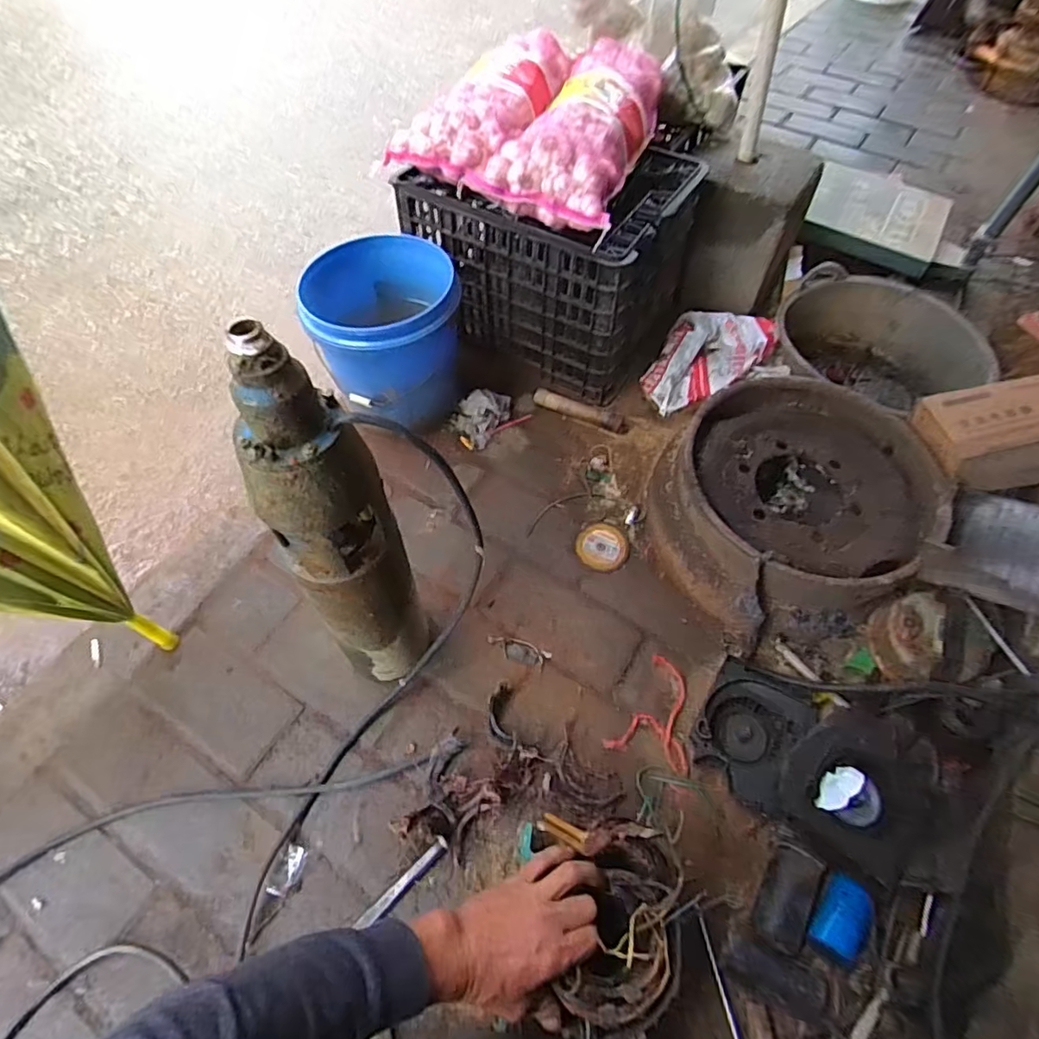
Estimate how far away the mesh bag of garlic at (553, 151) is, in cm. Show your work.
Endpoints: (614, 39), (530, 218)
Physical size ≈ 33.8 cm
Size in the image = √((614 - 530)² + (218 - 39)²) = 198 px
Focal length ≈ 570 px
Distance from the camera = focal length · physical size / size in the image = 570 · 33.8 / 198 = 97.3 cm
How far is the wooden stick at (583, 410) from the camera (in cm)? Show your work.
Endpoints: (533, 395), (623, 426)
Physical size ≈ 18.6 cm
Size in the image = √((623 - 533)² + (426 - 395)²) = 95 px
Distance from the camera = focal length · physical size / size in the image = 570 · 18.6 / 95 = 111.6 cm
